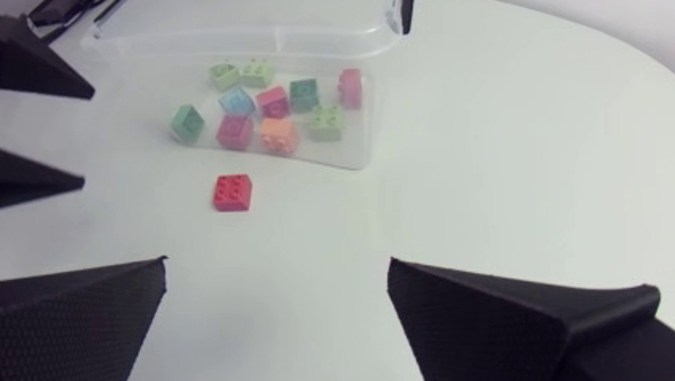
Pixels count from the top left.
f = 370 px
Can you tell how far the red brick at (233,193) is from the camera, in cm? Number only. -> 33.8
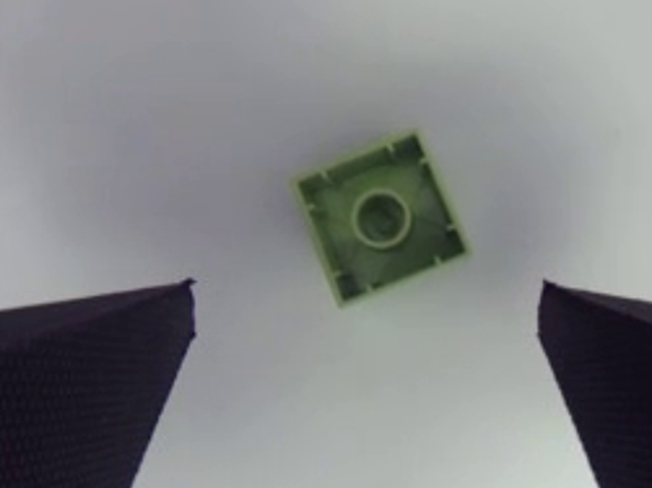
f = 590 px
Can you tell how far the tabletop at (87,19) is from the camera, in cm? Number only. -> 17.2
